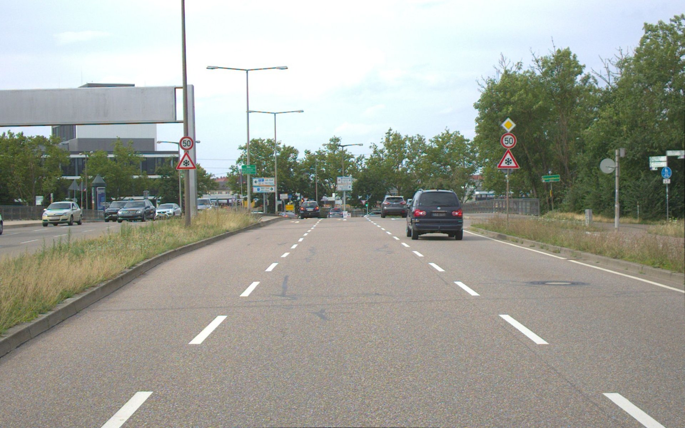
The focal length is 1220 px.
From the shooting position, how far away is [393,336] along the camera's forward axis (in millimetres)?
13027

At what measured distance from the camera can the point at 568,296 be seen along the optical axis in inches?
721

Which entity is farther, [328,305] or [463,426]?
[328,305]

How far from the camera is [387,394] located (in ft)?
30.6

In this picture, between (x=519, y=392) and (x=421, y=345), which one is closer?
(x=519, y=392)

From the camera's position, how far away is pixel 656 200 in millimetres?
63747

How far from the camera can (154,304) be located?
17066mm

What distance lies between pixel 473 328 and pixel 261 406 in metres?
5.51

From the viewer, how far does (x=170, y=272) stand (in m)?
24.1

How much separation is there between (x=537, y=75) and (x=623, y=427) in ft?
220

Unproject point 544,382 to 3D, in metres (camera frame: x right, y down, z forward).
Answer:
(1.65, 1.39, 9.90)

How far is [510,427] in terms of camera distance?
26.7ft

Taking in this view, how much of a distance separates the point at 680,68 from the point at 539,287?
44536 mm

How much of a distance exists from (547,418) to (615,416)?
46cm

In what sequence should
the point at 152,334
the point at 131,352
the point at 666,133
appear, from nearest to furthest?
the point at 131,352 < the point at 152,334 < the point at 666,133

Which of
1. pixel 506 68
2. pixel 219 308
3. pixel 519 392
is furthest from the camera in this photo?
pixel 506 68

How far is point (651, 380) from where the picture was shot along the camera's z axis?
10016 millimetres

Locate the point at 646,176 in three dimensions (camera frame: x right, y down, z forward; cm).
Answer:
(1627, -174, 6495)

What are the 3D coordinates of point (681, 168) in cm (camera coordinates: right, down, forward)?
(1743, -207, 6247)

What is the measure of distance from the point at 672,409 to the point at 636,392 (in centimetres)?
76

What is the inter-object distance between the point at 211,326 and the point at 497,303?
15.3 feet

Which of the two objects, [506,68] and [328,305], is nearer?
[328,305]

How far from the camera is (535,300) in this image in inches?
695
